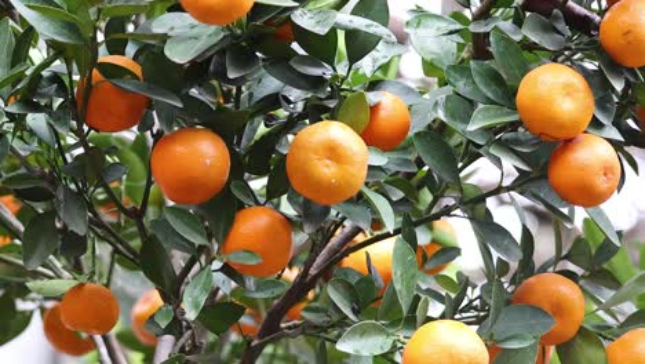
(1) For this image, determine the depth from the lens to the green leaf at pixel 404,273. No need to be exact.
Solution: Somewhere near 852 mm.
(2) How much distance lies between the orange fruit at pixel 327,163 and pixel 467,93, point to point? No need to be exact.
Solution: roughly 111 mm
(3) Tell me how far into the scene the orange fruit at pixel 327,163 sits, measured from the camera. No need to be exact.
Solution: 811 mm or so.
